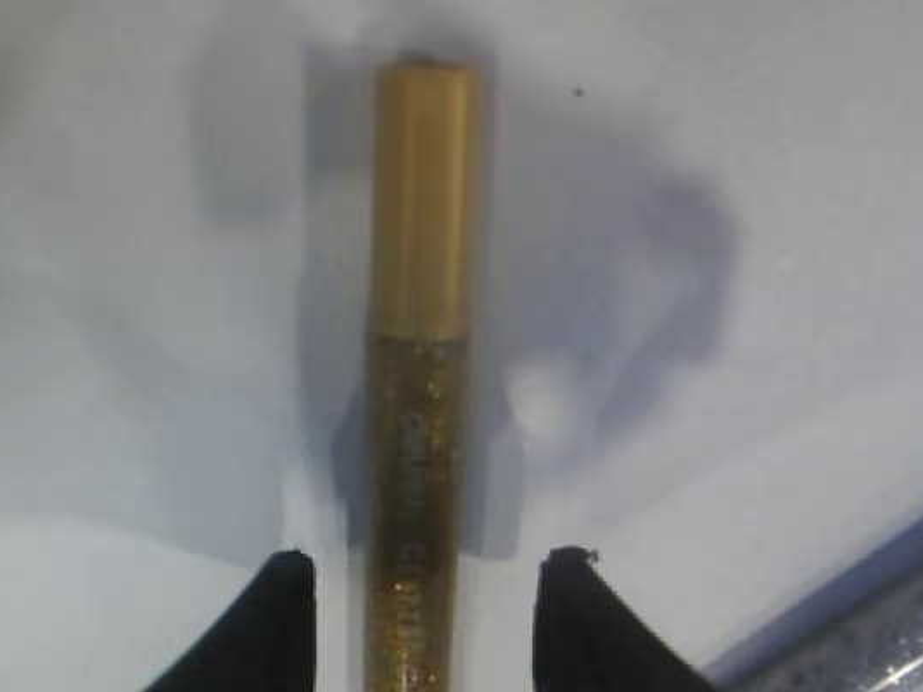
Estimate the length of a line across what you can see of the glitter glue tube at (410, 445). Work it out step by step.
Actual span ≈ 1.3 cm
Opposite edges: (366, 444), (461, 448)
Apparent span = sqrt((461 - 366)^2 + (448 - 444)^2) = 95 px
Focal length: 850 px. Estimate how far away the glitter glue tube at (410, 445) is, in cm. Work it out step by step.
Distance = focal length * actual span / apparent span = 850 * 1.3 / 95 = 11.6 cm
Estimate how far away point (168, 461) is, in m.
0.124
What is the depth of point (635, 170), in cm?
11.0
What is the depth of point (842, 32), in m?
0.104
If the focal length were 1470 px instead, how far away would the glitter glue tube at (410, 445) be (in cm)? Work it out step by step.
Distance = focal length * actual span / apparent span = 1470 * 1.3 / 95 = 20.1 cm
